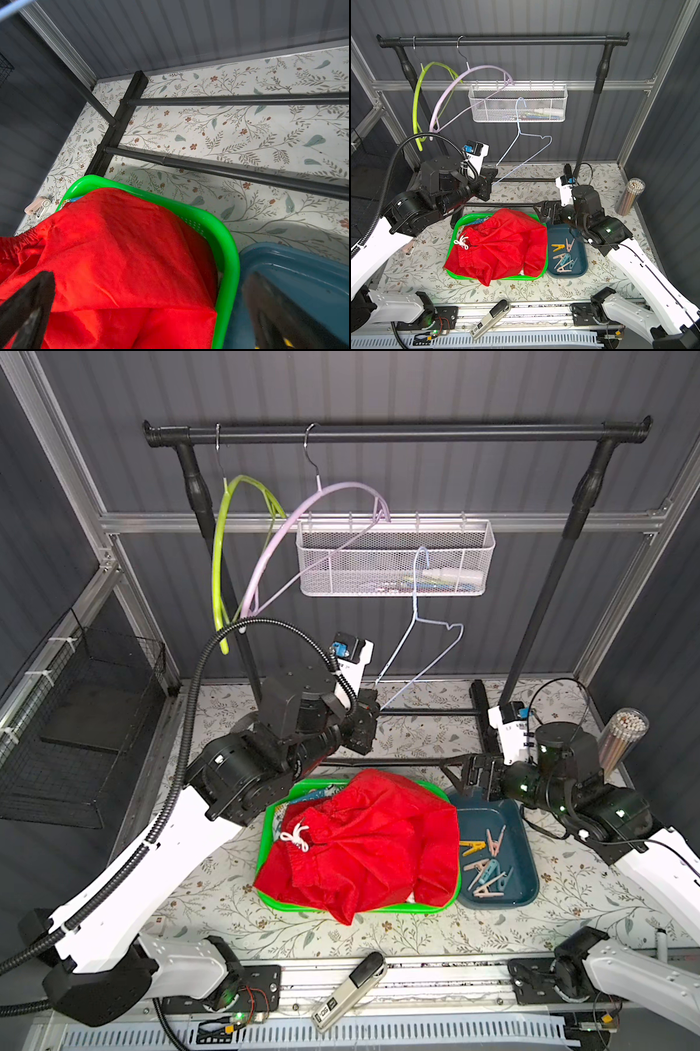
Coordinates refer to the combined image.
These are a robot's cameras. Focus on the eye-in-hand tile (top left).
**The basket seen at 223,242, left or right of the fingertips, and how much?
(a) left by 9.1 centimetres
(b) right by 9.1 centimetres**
b

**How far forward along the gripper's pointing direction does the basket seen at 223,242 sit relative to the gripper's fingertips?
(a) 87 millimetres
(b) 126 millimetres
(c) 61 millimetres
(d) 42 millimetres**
b

